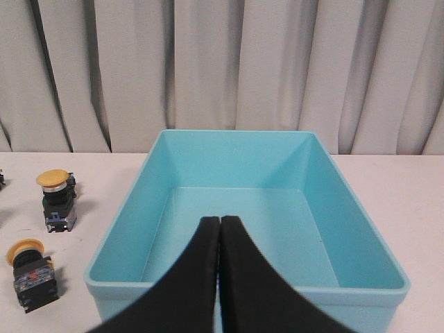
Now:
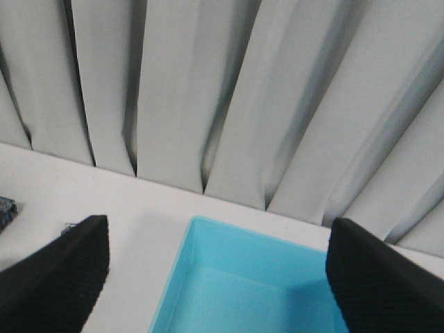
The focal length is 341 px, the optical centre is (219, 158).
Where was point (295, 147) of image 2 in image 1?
[237, 77]
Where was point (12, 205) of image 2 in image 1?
[1, 175]
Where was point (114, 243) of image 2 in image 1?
[99, 190]
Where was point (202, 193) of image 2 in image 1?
hidden
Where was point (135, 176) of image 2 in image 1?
[110, 151]
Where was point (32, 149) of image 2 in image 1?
[12, 150]
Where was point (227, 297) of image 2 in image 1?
[209, 201]
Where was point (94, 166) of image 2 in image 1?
[72, 152]
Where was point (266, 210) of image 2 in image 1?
hidden
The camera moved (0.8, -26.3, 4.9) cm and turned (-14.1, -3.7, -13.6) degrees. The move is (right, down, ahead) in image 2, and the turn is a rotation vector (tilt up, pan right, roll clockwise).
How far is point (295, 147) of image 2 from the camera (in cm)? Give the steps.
Same point in image 1: (237, 77)
Lens distortion: small
With the camera's turn undone = (237, 77) rotated by (14.1, 3.7, 13.6) degrees = (293, -9)
Parallax in y = -9 - 147 = -156 px
Pixels from centre = -9 - 158 = -167 px
Depth = (focal length × move down - pixels from centre × move ahead) / parallax = (341 × (-26.3) - (-167) × 4.9) / (-156) = (-8968.3 - (-818.3)) / (-156) = -8150 / (-156) = 52.2 cm
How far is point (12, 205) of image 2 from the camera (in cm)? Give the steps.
Same point in image 1: (1, 175)
Lens distortion: small
With the camera's turn undone = (1, 175) rotated by (14.1, 3.7, 13.6) degrees = (36, 42)
Parallax in y = 42 - 205 = -163 px
Pixels from centre = 42 - 158 = -116 px
Depth = (focal length × move down - pixels from centre × move ahead) / parallax = (341 × (-26.3) - (-116) × 4.9) / (-163) = (-8968.3 - (-568.4)) / (-163) = -8399.9 / (-163) = 51.5 cm
